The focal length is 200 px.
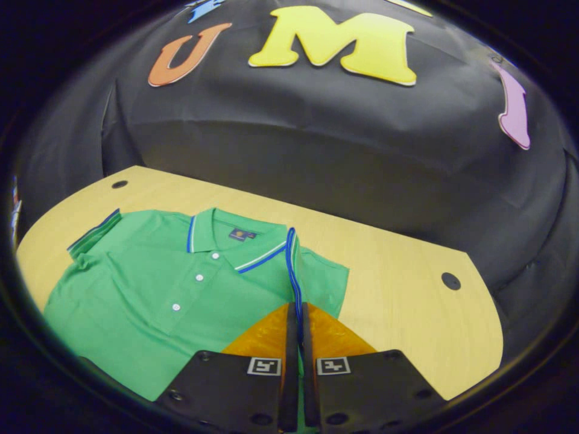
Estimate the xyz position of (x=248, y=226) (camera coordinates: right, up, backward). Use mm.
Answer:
(-74, -20, -339)

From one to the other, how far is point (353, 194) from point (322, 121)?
0.616 ft

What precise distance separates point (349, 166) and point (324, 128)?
10.0 centimetres

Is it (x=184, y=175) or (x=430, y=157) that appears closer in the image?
(x=430, y=157)

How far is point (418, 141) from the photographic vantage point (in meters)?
0.292

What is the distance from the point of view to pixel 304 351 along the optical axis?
7.2cm

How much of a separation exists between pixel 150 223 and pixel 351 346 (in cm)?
36.0

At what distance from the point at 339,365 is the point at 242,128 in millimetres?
461

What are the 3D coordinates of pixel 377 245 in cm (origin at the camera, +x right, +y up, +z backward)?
(17.6, -6.3, -35.7)

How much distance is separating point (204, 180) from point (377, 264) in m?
0.485

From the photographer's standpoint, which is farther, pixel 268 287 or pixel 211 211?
pixel 211 211

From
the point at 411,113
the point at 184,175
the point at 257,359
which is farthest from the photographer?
the point at 184,175

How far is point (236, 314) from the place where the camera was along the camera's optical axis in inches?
7.05

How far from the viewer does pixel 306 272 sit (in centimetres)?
25.8

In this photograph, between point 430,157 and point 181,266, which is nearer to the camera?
point 181,266

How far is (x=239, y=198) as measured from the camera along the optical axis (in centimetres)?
44.4

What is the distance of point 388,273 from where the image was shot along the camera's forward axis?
11.13 inches

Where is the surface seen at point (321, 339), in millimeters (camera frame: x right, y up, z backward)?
(17, -74, -83)

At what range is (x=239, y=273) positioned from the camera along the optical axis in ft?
0.785

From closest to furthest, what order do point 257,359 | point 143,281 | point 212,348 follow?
1. point 257,359
2. point 212,348
3. point 143,281

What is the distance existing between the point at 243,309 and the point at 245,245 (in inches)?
4.96

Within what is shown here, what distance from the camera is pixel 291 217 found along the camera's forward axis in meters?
0.406

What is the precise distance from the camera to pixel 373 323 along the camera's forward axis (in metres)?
0.192
